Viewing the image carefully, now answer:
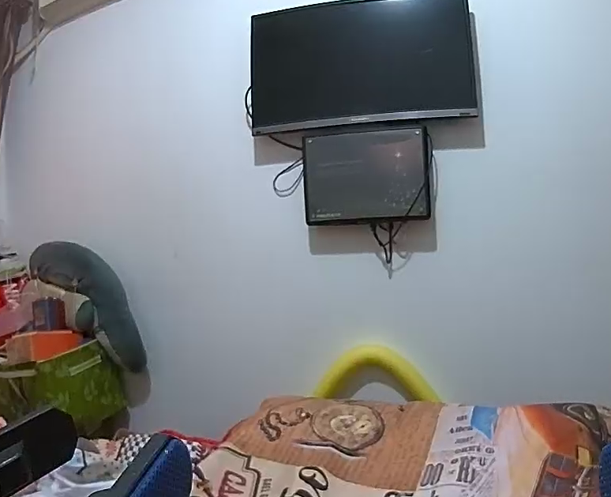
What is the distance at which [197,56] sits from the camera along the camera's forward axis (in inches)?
67.08

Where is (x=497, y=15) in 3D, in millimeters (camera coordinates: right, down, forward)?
(593, -792, 1398)

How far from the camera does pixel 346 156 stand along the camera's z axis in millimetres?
1486

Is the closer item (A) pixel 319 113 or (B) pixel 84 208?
(A) pixel 319 113

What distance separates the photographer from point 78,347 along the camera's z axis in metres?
1.625

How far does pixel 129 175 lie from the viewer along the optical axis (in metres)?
1.803

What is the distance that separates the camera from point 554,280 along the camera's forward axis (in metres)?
1.400

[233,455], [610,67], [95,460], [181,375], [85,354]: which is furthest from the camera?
[181,375]

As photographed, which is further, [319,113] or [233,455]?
[319,113]

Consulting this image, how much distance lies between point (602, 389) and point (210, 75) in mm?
1766

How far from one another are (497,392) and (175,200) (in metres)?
1.314

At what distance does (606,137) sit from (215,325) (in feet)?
4.869

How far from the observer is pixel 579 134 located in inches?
53.10

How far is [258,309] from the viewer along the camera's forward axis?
5.522 ft

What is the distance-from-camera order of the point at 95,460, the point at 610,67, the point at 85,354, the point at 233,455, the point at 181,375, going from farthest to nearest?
1. the point at 181,375
2. the point at 85,354
3. the point at 610,67
4. the point at 95,460
5. the point at 233,455

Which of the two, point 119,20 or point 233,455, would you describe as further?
point 119,20

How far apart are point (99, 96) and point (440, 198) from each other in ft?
4.642

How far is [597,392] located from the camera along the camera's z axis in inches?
54.02

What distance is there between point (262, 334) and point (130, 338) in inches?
20.30

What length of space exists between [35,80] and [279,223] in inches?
56.51

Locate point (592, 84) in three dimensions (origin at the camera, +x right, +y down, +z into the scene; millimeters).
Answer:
(895, -565, 1324)

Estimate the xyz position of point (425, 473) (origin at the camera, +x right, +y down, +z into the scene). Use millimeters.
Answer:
(175, 340, 668)

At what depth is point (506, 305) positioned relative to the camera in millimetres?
1450
